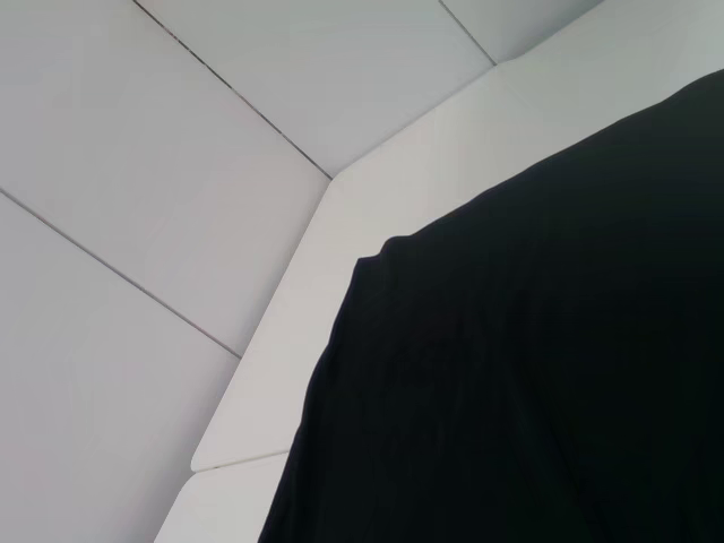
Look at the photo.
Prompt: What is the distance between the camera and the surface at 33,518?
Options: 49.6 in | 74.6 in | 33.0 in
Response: 33.0 in

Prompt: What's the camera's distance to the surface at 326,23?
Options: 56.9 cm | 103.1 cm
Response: 103.1 cm

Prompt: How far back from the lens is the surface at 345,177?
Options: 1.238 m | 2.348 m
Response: 1.238 m

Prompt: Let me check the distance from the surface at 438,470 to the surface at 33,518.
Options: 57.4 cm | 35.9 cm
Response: 57.4 cm

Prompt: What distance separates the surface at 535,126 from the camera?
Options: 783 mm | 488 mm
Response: 783 mm

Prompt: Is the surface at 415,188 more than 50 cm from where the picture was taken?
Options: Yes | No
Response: Yes

